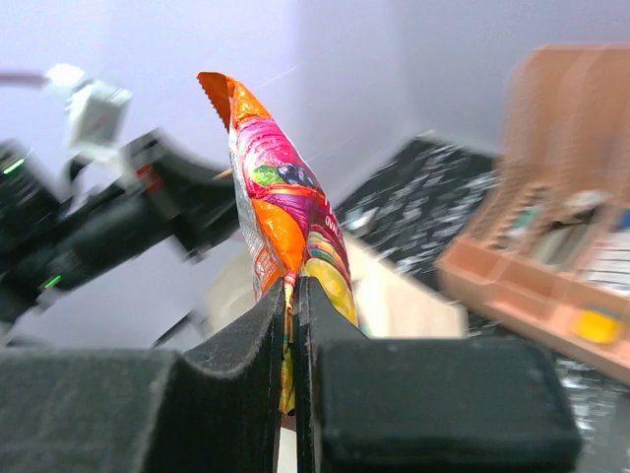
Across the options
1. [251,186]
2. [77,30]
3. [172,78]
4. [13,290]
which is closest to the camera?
[251,186]

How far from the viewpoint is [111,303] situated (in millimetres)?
713

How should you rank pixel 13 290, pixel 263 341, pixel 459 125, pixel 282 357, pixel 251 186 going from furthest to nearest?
pixel 459 125, pixel 13 290, pixel 251 186, pixel 282 357, pixel 263 341

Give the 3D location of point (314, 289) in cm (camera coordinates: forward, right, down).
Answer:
(12.5, 0.0, 1.6)

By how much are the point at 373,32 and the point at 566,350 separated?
0.716m

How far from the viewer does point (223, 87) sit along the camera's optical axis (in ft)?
0.535

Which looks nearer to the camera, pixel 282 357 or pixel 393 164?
pixel 282 357

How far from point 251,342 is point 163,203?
0.244 meters

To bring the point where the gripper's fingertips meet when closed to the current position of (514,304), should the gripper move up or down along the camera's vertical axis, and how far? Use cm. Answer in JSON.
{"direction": "down", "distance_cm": 7.9}

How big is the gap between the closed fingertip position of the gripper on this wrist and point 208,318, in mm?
734

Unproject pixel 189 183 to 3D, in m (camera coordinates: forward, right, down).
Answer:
(0.305, -0.100, -0.044)

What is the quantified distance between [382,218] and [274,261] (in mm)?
736

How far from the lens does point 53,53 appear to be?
527 millimetres

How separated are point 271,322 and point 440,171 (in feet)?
2.831

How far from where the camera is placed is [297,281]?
5.00 inches

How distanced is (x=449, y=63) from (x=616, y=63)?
1.139 feet

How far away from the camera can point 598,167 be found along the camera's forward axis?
2.111 ft

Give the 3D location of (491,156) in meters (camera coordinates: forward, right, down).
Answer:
(0.864, 0.395, -0.188)

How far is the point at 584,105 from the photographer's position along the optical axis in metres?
0.583

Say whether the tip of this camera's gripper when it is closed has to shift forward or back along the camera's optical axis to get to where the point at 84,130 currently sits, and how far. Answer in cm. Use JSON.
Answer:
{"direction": "forward", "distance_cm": 10.3}

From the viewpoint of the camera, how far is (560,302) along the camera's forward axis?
0.541 metres

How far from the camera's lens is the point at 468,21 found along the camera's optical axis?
72.9 cm

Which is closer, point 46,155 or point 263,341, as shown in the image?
point 263,341

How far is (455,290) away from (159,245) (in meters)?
0.533

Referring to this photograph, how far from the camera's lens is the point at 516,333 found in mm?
578

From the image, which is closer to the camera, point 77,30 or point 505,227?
point 77,30

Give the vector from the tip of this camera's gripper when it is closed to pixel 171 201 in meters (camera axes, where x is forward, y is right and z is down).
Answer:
(0.152, -0.104, -0.047)
